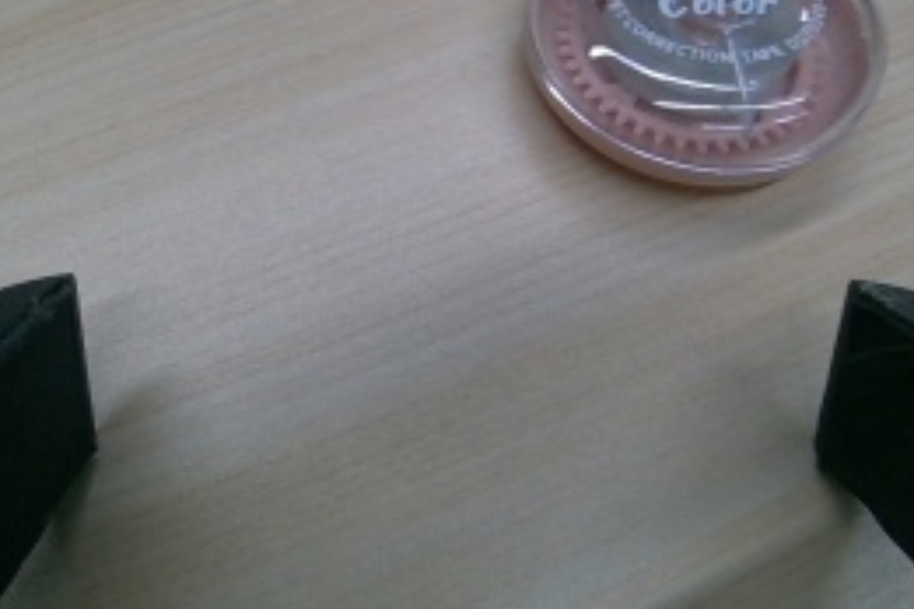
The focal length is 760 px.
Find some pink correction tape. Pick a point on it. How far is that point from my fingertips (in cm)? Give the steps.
Where the fingertips would meet: at (450, 320), depth ≈ 11.4 cm
Pink correction tape: at (709, 40), depth ≈ 10.7 cm
Forward = object depth - fingertip depth = 10.7 - 11.4 = -0.7 cm
Right of the fingertips ≈ 3.6 cm
Down from the fingertips ≈ -4.0 cm
Distance = sqrt(forward^2 + right^2 + down^2) = sqrt((-0.7)^2 + 3.6^2 + (-4.0)^2) = 5.4 cm
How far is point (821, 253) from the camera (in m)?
0.110
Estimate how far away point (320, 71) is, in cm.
12.5
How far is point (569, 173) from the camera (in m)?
0.116
